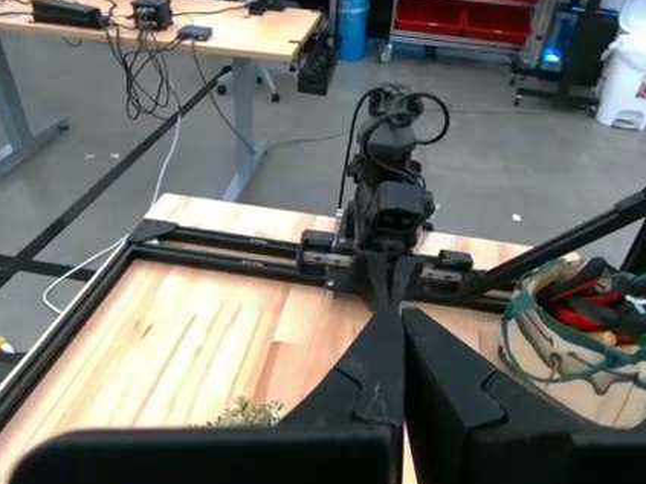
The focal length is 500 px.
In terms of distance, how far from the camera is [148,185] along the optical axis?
257.0cm

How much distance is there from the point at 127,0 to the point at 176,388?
6.981 ft

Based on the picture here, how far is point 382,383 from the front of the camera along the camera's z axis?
0.070m

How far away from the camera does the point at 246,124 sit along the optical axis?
2.484 metres

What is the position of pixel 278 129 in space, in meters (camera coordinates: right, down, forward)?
(-0.272, -0.710, 3.147)

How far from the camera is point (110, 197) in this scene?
246.6cm

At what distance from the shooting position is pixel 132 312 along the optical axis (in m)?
0.698

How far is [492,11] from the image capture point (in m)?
4.234

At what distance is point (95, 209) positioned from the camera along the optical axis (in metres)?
2.389

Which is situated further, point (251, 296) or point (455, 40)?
point (455, 40)

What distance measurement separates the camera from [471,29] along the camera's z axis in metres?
4.285

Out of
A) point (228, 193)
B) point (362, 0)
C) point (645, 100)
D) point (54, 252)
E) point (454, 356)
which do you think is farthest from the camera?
point (362, 0)

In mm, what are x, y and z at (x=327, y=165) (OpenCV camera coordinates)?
(31, -430, 2808)

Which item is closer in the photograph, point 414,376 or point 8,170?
point 414,376

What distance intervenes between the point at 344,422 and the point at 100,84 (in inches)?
158.50

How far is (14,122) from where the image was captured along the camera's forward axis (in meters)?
2.635

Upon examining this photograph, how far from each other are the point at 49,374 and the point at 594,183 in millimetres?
3023

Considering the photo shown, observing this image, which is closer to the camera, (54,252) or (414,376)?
(414,376)

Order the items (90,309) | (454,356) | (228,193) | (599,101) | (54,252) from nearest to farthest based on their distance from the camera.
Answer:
(454,356) < (90,309) < (54,252) < (228,193) < (599,101)

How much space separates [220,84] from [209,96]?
0.197 metres

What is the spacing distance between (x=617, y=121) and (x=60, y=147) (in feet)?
12.162

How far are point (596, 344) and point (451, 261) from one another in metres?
0.175

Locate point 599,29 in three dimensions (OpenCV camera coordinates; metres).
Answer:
(2.044, -1.571, 3.512)
